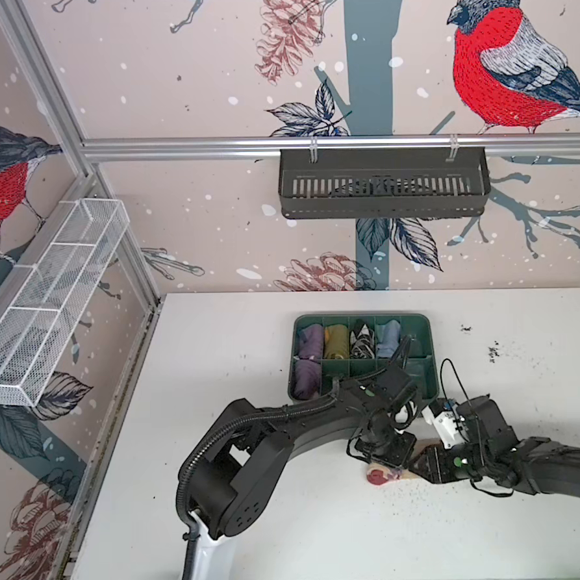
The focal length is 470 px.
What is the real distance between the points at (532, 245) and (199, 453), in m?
0.952
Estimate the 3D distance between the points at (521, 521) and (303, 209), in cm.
72.4
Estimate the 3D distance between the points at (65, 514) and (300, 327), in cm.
58.9
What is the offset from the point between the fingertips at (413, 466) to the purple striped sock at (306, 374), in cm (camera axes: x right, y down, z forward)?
-21.1, -16.9, 8.0
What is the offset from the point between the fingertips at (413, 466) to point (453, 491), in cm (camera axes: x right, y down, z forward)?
7.5, 4.6, -0.4
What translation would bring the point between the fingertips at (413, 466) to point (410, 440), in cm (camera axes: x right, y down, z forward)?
-1.5, -6.6, -7.0
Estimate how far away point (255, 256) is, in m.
1.185
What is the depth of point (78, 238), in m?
0.902
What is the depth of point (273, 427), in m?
0.540
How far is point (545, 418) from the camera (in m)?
0.987
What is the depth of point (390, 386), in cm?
77.0
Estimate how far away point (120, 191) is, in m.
1.031
